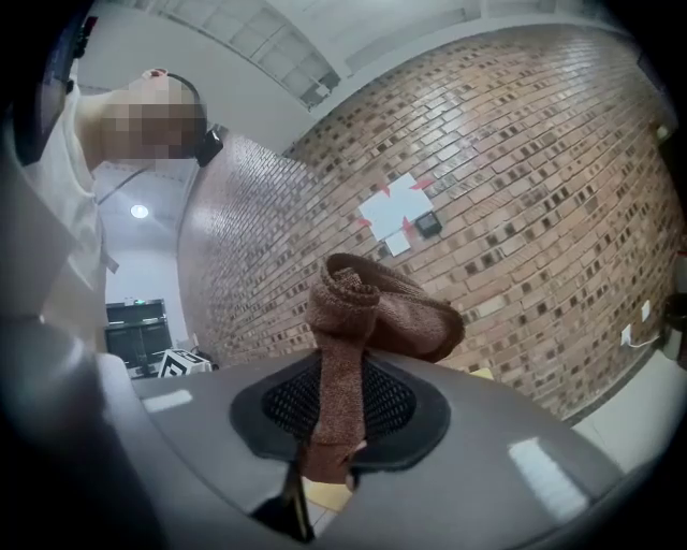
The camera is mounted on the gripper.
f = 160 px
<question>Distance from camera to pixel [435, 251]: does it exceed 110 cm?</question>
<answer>no</answer>
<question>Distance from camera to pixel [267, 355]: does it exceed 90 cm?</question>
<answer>yes</answer>
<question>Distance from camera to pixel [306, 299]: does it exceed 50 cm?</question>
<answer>yes</answer>
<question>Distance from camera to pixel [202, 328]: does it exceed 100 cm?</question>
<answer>yes</answer>
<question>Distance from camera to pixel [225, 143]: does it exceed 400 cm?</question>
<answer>no</answer>
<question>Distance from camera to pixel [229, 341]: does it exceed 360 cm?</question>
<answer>no</answer>
